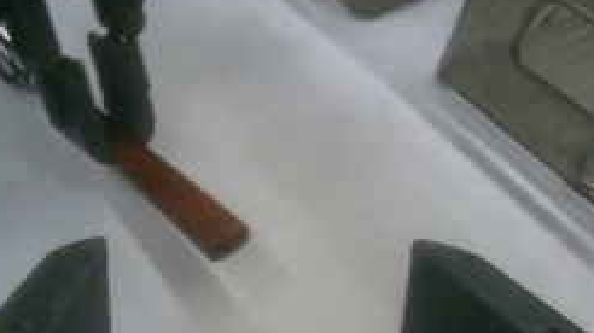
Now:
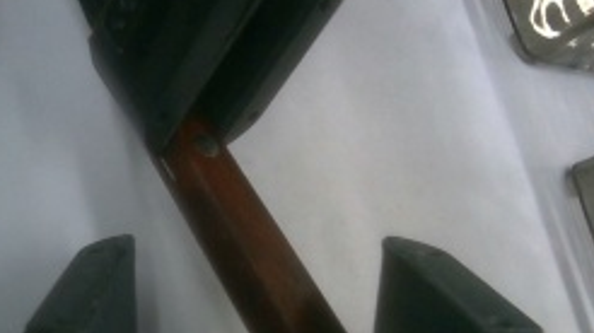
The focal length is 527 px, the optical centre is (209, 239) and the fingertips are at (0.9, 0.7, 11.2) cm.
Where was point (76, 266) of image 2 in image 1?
[39, 271]
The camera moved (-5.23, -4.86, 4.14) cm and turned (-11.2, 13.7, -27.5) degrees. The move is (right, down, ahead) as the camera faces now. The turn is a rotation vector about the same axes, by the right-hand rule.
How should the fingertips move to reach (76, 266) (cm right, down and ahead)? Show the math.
Same point in image 1: (39, 271)
Lens distortion: small
Corrected for the turn = (39, 271) rotated by (11.2, -13.7, 27.5) degrees = (-85, 42)
Parallax in y = 42 - 266 = -224 px
Pixels from centre = 42 - 239 = -197 px
Depth = (focal length · move down - pixels from centre · move ahead) / parallax = (527 · (-4.86) - (-197) · 4.14) / (-224) = (-2561.22 - (-815.58)) / (-224) = -1745.64 / (-224) = 7.8 cm
Right of the camera = (x - centre x) · depth / focal length = (76 - 209) · 7.8 / 527 = -2.0 cm
Down from the camera = (y - centre y) · depth / focal length = (266 - 239) · 7.8 / 527 = 0.4 cm
From the fingertips = (right, down, depth) - fingertips = (-2.0, 0.4, 7.8) - (0.9, 0.7, 11.2) = (-2.9, -0.3, -3.4) cm
Is that point where the fingertips would close? maybe
